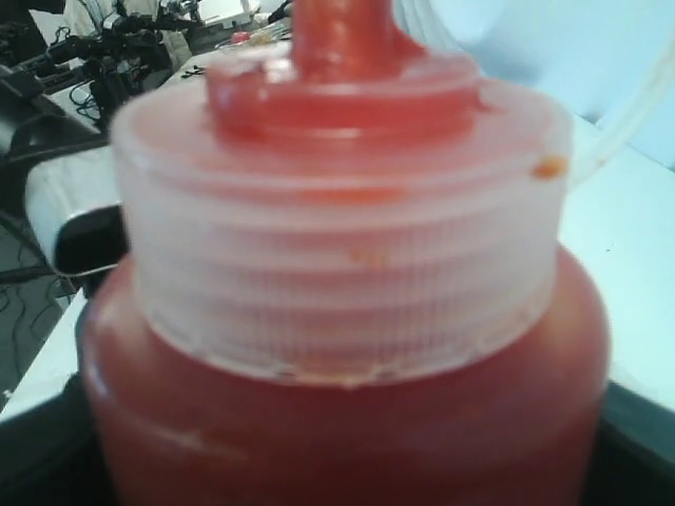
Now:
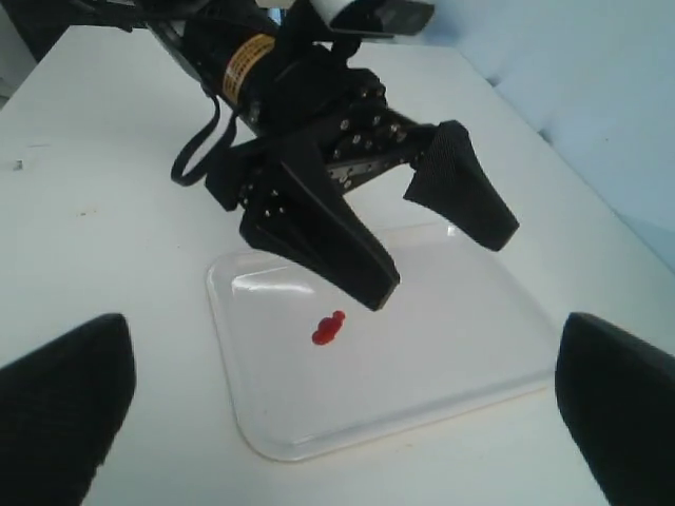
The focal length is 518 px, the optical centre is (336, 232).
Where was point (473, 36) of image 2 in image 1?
[548, 76]
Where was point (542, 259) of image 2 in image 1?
out of view
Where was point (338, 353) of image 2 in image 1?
out of view
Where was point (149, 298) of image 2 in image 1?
out of view
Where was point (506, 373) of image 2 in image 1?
out of view
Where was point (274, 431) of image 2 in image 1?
out of view
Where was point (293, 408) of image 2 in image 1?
out of view
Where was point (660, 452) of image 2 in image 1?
on the gripper
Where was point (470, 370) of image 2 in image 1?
out of view
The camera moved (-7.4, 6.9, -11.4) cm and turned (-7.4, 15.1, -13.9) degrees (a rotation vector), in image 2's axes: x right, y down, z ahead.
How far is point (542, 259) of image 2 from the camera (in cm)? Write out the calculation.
In image 1: out of view, so can't triangulate
Depth ≈ 52.1 cm
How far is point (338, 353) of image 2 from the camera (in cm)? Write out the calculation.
In image 1: out of view, so can't triangulate
Depth ≈ 39.3 cm
